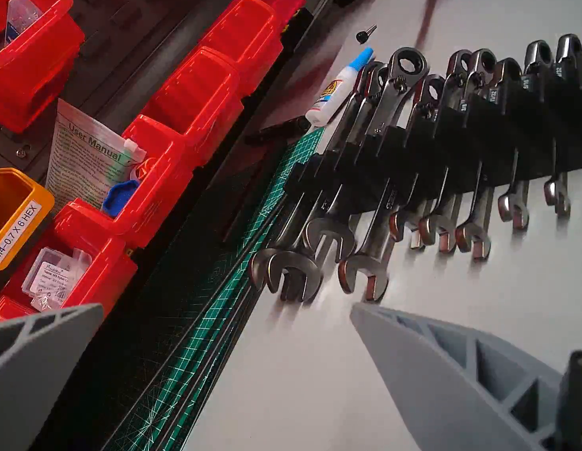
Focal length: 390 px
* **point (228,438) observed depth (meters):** 0.23
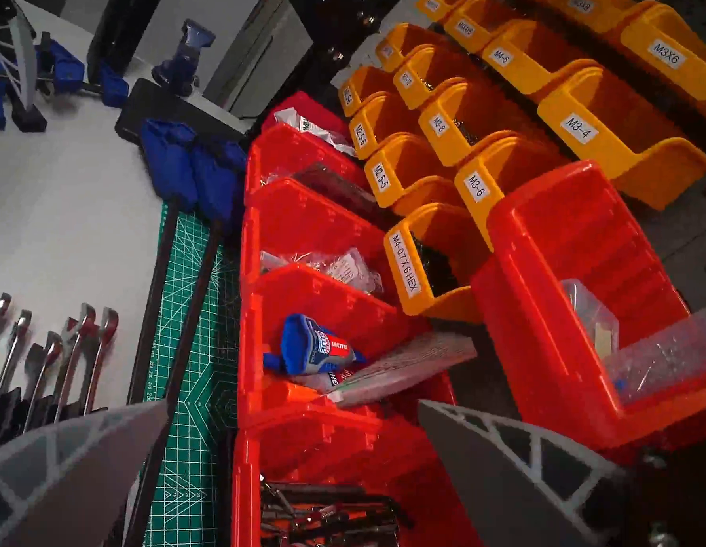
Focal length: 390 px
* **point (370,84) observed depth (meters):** 0.53
